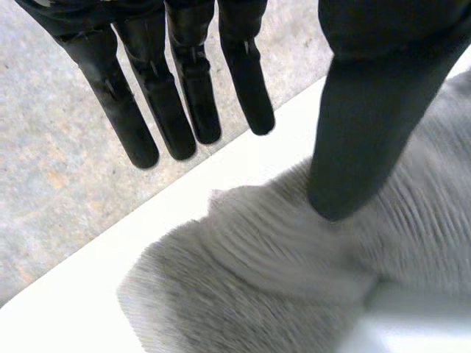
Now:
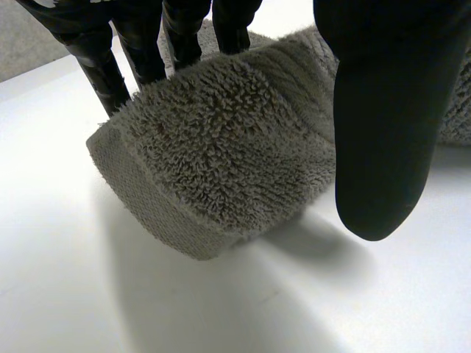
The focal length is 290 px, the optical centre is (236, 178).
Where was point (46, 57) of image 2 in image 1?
[127, 210]
